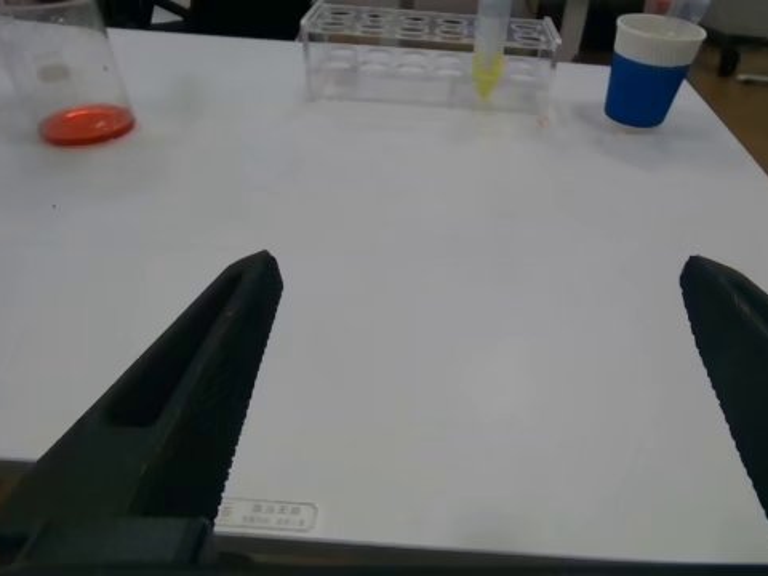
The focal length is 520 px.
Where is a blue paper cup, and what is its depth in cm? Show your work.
Pixel: (658, 40)
Edge pixels: (611, 65), (684, 76)
Span in pixels = √((684 − 611)² + (76 − 65)²) = 74 px
Actual span ≈ 6.5 cm
Depth = focal length × actual span ÷ span in pixels = 520 × 6.5 ÷ 74 = 45.7 cm
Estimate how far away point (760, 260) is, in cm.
36.7
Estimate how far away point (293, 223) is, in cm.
36.6
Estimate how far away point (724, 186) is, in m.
0.439
